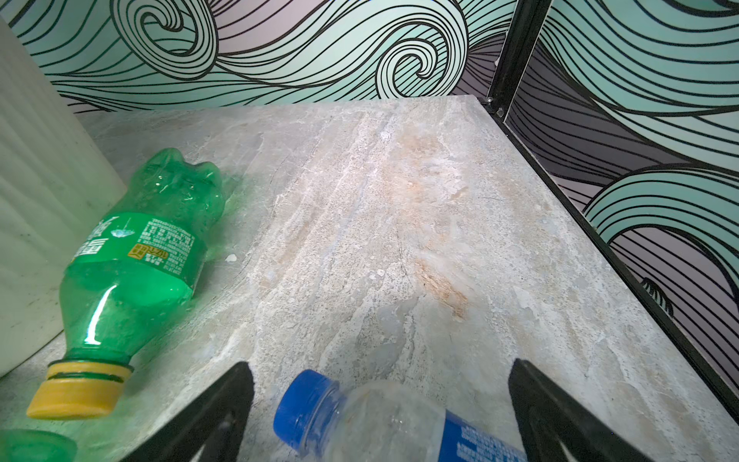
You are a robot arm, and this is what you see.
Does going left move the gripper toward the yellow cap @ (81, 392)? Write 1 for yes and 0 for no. 1
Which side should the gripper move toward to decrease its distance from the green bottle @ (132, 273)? left
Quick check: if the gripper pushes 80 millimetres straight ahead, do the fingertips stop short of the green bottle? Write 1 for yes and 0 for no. 0
